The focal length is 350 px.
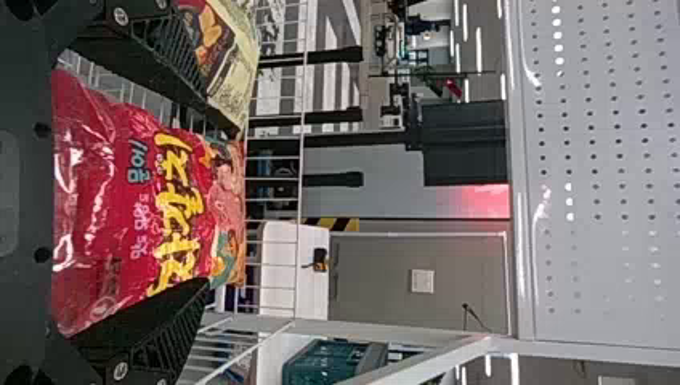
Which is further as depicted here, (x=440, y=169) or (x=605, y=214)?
(x=440, y=169)

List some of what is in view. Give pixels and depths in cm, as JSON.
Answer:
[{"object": "red snack bag", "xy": [95, 217], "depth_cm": 21.4}]

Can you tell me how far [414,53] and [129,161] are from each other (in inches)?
337.14

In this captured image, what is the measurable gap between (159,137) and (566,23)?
44.3cm

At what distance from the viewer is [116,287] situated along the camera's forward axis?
0.738 feet

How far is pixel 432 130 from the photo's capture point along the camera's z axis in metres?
1.30

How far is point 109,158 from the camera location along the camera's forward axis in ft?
0.73

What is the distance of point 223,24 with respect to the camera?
12.29 inches

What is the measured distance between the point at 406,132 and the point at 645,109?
971mm

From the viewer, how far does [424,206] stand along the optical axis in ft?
6.64

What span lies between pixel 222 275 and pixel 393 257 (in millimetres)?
1748

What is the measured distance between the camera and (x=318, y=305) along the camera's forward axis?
120.3 cm

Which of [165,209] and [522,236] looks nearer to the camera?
[165,209]

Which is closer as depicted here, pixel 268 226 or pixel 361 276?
pixel 268 226

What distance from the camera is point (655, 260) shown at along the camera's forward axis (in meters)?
0.34

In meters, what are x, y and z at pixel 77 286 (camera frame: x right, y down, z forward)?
(-0.159, 0.057, 0.205)

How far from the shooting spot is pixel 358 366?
0.92 m

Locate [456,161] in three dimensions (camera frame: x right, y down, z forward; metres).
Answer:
(0.431, -0.116, 1.352)
